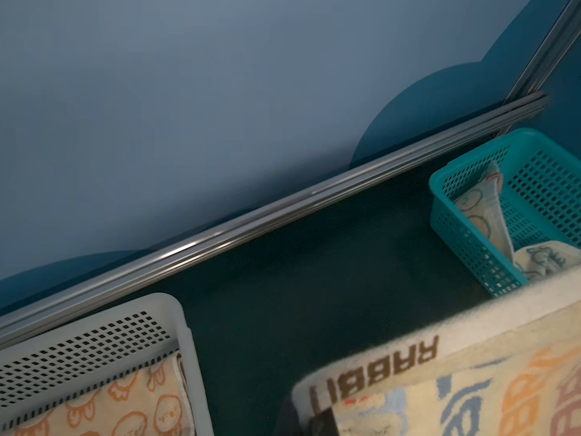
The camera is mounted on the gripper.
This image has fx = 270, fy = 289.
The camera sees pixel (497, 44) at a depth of 45.6 centimetres.
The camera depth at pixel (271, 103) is 35.3 centimetres.
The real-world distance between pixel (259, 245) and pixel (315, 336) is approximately 17.9 centimetres.
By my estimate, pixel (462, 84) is 49.9 centimetres from the camera.
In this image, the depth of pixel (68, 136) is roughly 28.6 centimetres.
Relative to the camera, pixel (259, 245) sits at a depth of 49.4 centimetres.
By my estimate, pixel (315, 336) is 41.2 centimetres from the camera.
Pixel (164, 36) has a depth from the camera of 25.5 centimetres.
